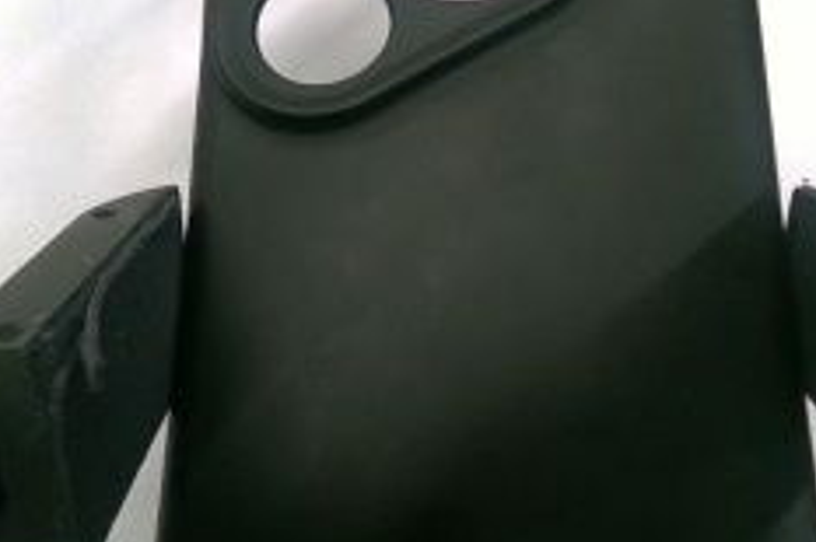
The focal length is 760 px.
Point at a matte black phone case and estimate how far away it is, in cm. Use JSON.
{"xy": [492, 438], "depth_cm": 8.8}
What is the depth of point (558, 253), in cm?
9.2
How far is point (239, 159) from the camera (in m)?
0.098
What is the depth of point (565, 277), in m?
0.092
